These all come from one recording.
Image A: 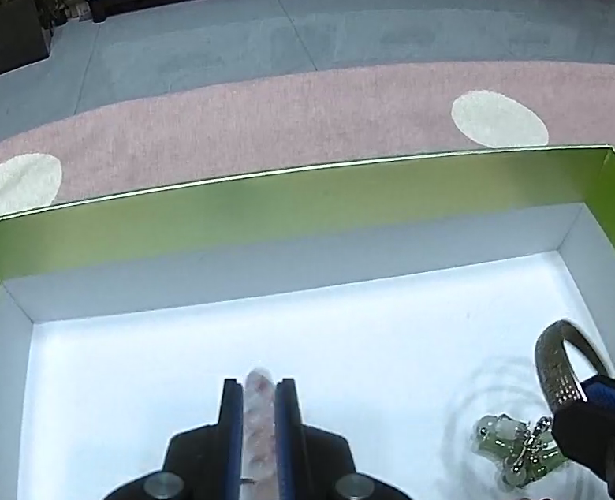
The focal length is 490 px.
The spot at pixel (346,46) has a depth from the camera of 127.5 centimetres.
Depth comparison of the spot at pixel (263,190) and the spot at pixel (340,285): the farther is the spot at pixel (340,285).
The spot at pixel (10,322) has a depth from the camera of 18.0 centimetres.
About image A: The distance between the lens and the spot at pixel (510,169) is 18.2 centimetres.
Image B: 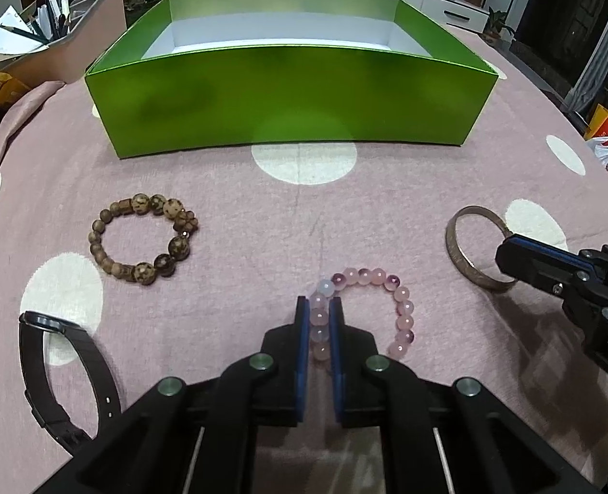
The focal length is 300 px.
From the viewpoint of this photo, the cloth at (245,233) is 15.9 centimetres away.
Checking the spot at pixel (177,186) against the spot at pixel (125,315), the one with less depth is the spot at pixel (125,315).
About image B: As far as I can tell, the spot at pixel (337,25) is 27.9 centimetres from the camera.
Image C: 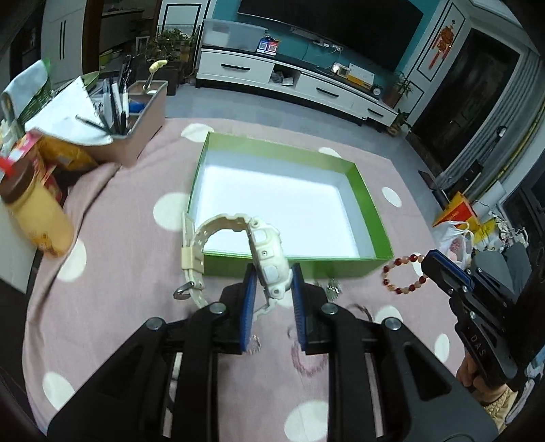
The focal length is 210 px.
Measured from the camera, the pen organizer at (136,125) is 27.2 centimetres away.
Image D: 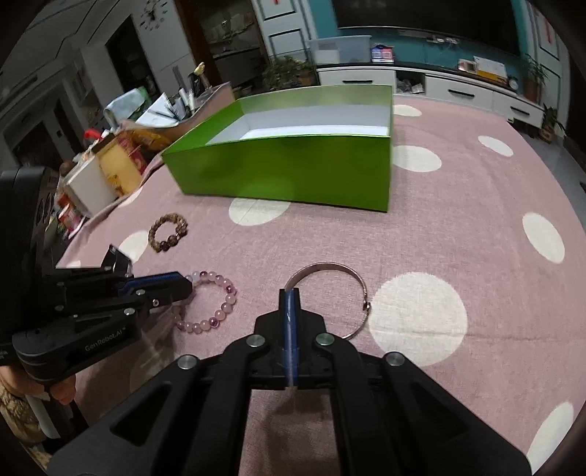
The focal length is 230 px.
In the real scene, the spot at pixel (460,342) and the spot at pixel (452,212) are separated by 12.2 centimetres, point to point.
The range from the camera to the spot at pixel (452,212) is 17.2 centimetres.
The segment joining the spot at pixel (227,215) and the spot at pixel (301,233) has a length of 9.3 centimetres.
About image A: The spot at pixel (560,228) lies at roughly 22.0 centimetres from the camera.
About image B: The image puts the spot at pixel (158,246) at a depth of 15.1 centimetres.
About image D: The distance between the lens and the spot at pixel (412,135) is 27.9 centimetres.
